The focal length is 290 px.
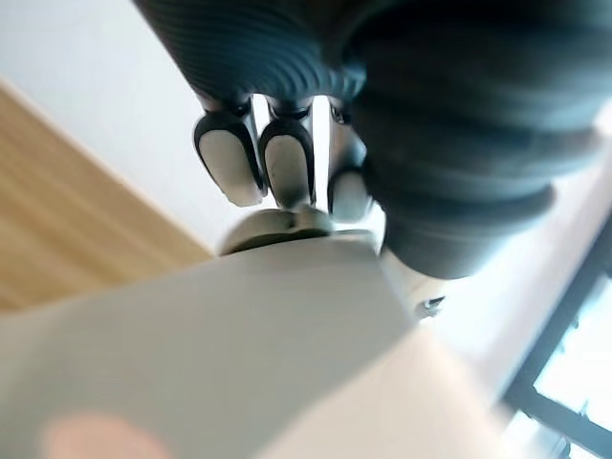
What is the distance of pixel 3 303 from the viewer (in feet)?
0.24

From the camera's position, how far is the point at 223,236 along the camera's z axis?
0.14m

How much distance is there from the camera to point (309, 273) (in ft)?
0.30

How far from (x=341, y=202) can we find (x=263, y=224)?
27 mm

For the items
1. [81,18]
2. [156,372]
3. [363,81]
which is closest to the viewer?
[363,81]

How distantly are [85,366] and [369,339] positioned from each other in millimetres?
78

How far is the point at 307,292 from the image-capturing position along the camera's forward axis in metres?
0.09

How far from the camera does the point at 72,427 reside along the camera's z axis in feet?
0.23

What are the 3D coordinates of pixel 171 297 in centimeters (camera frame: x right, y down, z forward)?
(-4.4, 1.8, 9.0)

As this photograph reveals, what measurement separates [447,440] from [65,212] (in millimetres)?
126

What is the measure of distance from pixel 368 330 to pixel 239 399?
0.128 feet

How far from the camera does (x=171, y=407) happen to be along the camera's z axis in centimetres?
7.5

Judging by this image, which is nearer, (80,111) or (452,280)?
(452,280)

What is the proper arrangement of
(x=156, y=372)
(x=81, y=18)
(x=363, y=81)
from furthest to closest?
(x=81, y=18), (x=156, y=372), (x=363, y=81)

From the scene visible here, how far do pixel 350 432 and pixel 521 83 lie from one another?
8.0 cm

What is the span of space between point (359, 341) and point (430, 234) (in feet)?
0.13

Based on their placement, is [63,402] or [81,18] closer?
[63,402]

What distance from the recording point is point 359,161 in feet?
0.29

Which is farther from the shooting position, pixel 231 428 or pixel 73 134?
pixel 73 134

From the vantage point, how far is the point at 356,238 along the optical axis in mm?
99

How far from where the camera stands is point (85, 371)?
78 millimetres

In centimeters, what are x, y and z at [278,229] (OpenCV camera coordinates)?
(-1.1, -0.3, 9.3)

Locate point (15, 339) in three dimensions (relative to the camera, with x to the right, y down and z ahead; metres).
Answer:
(-0.082, 0.028, 0.078)
